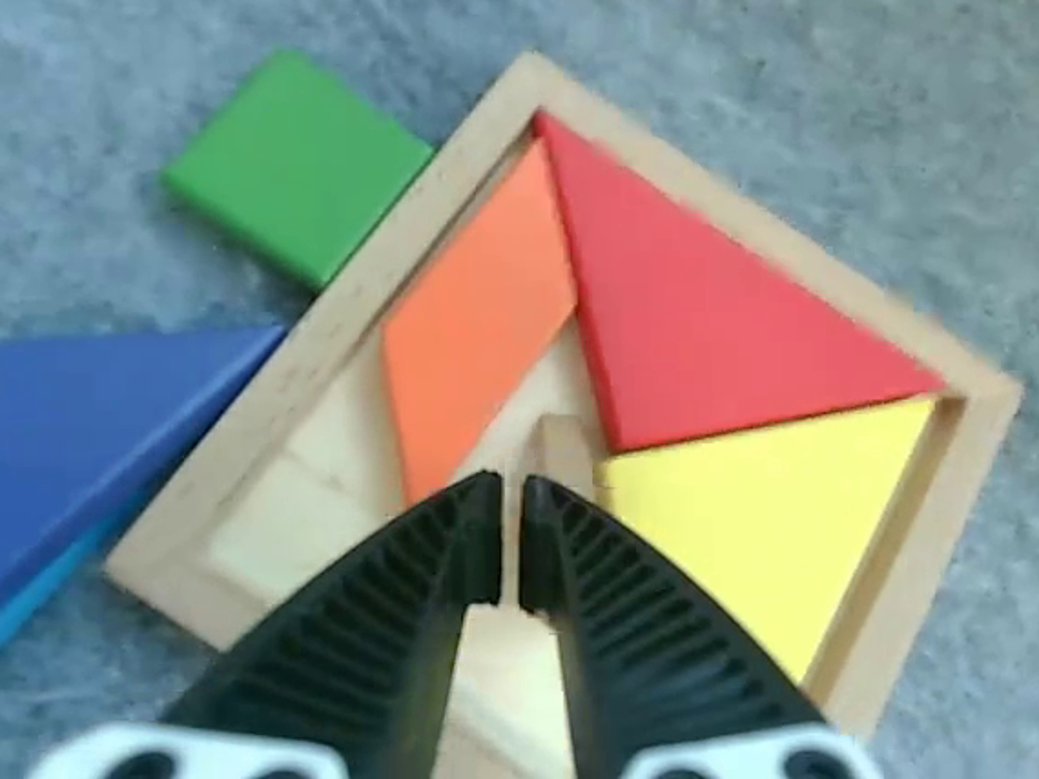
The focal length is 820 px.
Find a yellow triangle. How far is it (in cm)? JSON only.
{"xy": [766, 513], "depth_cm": 14.9}
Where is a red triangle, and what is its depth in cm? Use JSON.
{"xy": [706, 342], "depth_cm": 15.4}
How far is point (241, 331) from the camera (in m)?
0.139
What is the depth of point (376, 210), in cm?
14.8
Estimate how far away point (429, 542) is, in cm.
10.7
